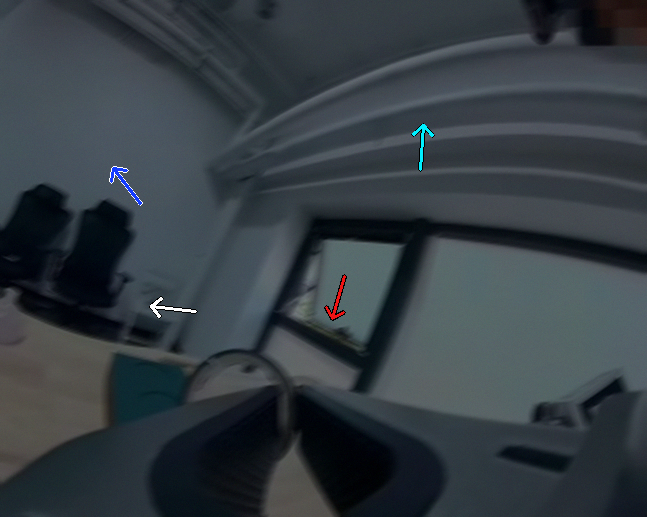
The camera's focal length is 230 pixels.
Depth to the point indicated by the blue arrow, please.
1.58 metres
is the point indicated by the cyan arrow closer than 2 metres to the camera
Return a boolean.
true
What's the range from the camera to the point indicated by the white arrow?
1.75 metres
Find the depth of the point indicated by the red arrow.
1.87 metres
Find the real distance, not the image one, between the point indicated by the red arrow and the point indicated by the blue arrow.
2.48 metres
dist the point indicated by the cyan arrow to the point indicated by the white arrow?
2.45 metres
